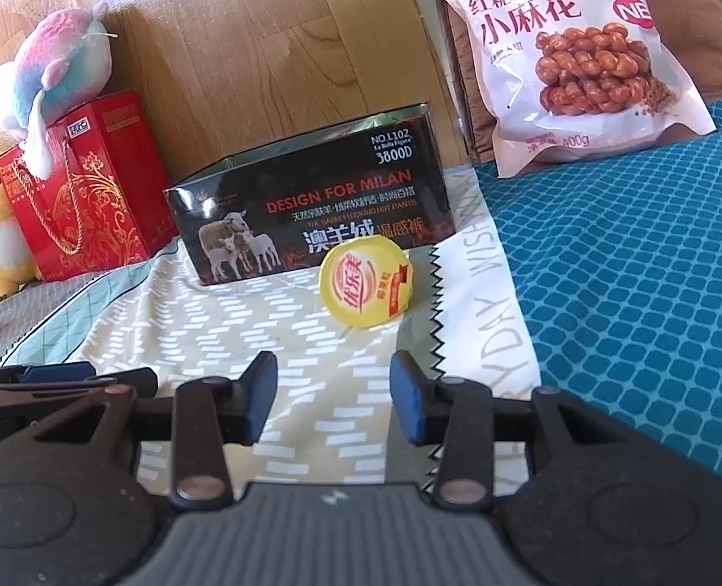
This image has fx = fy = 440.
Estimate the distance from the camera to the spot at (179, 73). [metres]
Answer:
0.457
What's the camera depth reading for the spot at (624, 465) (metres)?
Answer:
0.059
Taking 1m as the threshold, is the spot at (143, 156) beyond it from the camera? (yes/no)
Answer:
No
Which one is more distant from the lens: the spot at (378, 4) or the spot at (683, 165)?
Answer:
spot at (378, 4)
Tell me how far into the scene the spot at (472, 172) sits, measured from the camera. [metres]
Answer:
0.400
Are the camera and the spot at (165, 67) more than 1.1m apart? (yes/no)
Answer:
No
